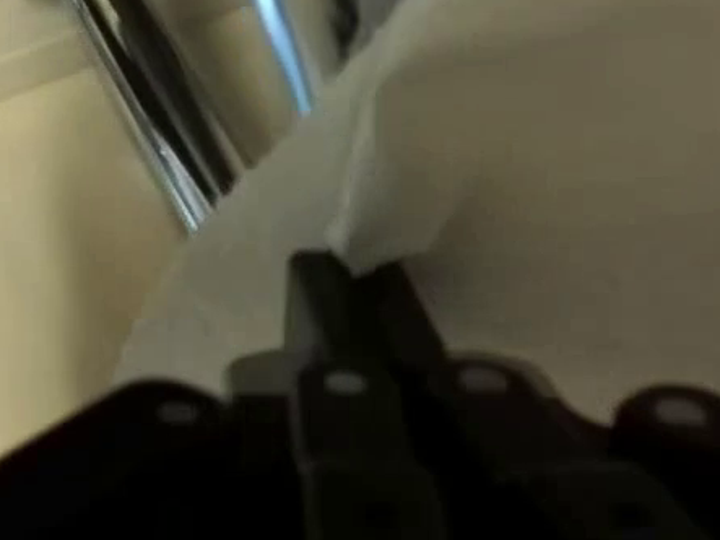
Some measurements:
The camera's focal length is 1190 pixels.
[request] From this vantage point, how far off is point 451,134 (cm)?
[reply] 17.2
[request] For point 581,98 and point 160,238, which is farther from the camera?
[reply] point 160,238
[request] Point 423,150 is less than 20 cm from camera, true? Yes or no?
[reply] yes
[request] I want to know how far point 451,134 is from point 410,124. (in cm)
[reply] 0.7
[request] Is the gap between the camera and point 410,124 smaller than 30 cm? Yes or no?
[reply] yes
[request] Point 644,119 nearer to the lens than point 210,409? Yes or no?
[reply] no
